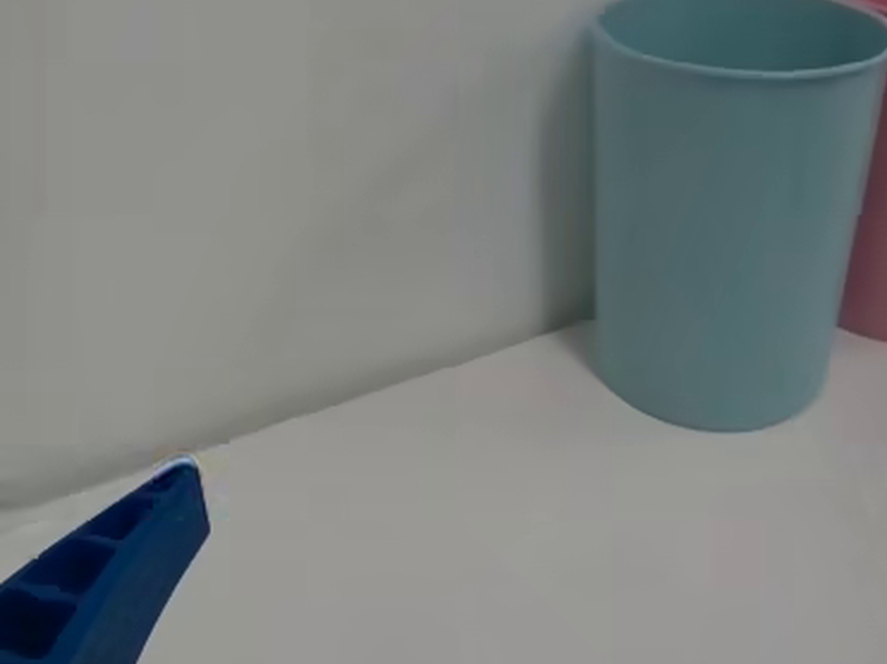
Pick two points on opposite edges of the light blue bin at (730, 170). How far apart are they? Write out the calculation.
Physical span ~ 14.5 cm
Edge pixels: (596, 207), (859, 207)
Span in the image = 859 - 596 = 263 px
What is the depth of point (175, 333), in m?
0.509
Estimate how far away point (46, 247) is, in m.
0.458
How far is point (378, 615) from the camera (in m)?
0.438
